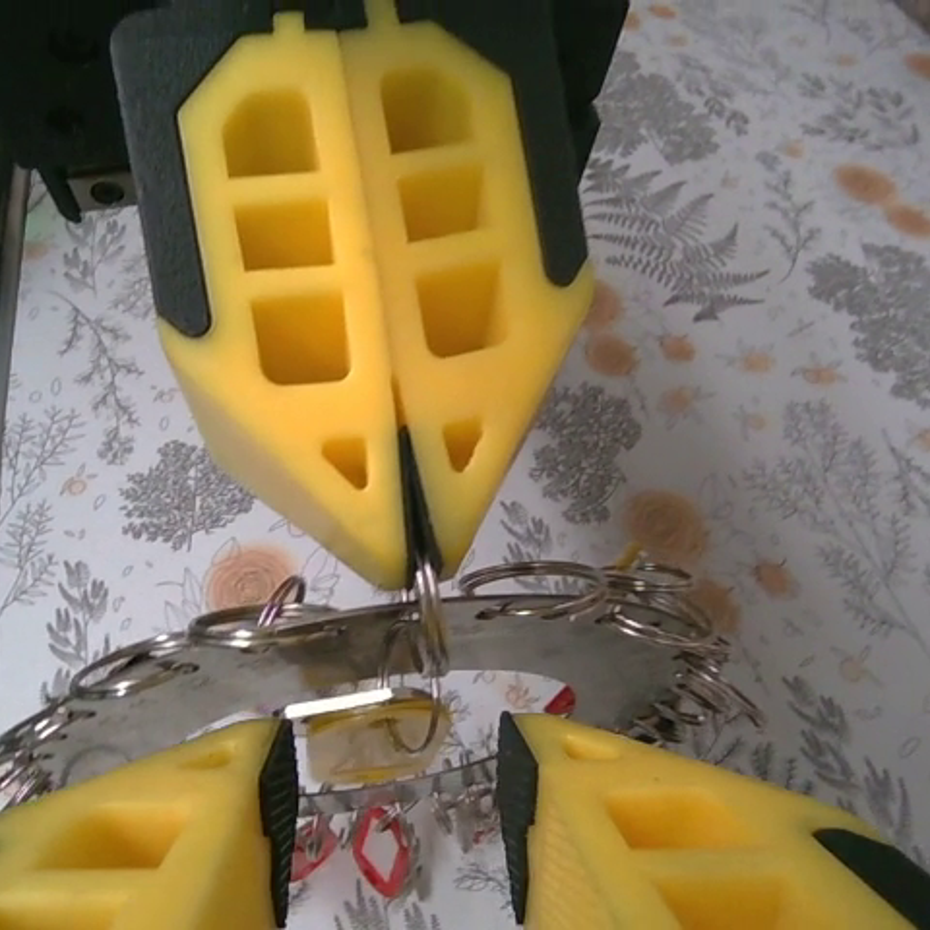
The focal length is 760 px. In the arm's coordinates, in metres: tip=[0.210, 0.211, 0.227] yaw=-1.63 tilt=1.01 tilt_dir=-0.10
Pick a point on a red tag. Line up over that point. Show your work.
Red tag: pixel (390, 886)
Going straight down, the gripper lands at: (356, 883)
Offset right in the image: about 0.012 m
Offset up in the image: about -0.002 m
Image right, in the arm's axes = (cos(yaw), sin(yaw)) = (cos(-1.63), sin(-1.63)) = (-0.059, -0.998)
Image up, in the arm's axes = (-sin(yaw), cos(yaw)) = (0.998, -0.059)
Move = offset right * image right + offset up * image up = 0.012 * (-0.059, -0.998) + (-0.002) * (0.998, -0.059) = (-0.003, -0.012) m
Target = tip + move = (0.210, 0.211) + (-0.003, -0.012) = (0.207, 0.199) m
Distance to move = sqrt((-0.003)^2 + (-0.012)^2) = 0.012 m
Lined up before the move (within 0.02 m)? 0.012 < 0.02, so yes
